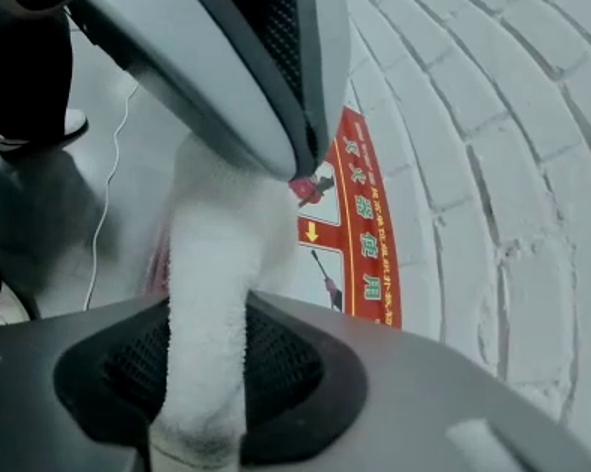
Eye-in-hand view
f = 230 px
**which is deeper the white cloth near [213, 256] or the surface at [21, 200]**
the surface at [21, 200]

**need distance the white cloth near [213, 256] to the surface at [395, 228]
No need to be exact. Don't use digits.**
twenty-seven centimetres

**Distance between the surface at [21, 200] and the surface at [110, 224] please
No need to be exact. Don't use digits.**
thirty centimetres

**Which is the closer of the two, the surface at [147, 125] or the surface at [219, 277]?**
the surface at [219, 277]

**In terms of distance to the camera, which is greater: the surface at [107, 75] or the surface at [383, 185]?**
the surface at [107, 75]

